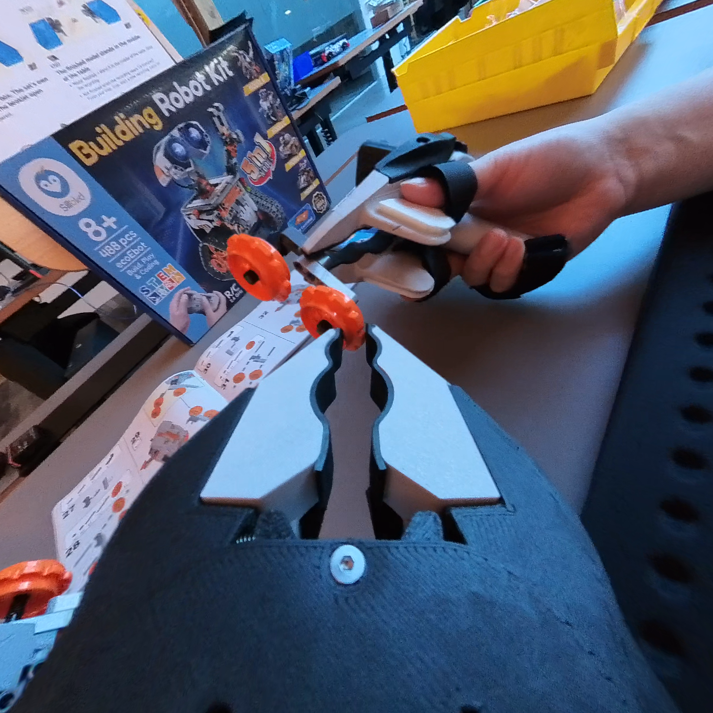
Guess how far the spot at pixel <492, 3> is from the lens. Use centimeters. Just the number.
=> 48.5
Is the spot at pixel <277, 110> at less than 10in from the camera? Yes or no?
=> No.
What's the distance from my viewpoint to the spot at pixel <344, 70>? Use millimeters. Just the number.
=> 2032
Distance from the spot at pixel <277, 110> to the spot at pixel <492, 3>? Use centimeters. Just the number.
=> 41.8
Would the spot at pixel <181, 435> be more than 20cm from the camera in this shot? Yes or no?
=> Yes.
